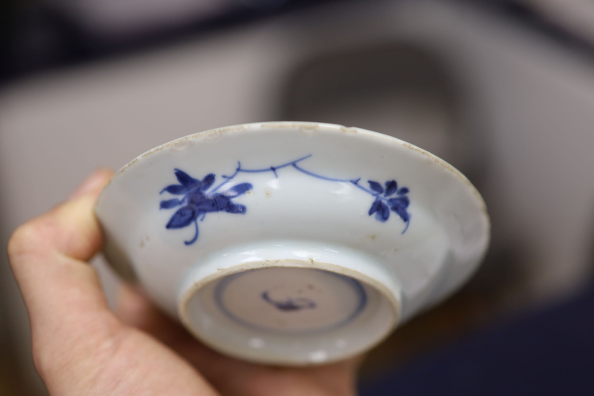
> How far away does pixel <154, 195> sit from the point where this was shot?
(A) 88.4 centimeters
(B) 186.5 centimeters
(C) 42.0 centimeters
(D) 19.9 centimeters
(D) 19.9 centimeters
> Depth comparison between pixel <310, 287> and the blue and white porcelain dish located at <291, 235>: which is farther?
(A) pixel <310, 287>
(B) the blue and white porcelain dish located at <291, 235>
(A) pixel <310, 287>
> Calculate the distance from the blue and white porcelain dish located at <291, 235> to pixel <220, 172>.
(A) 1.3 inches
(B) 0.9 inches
(A) 1.3 inches
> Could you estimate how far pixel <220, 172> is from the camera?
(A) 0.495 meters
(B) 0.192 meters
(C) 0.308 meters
(B) 0.192 meters
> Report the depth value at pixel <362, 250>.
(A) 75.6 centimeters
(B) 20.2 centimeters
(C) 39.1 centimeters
(B) 20.2 centimeters
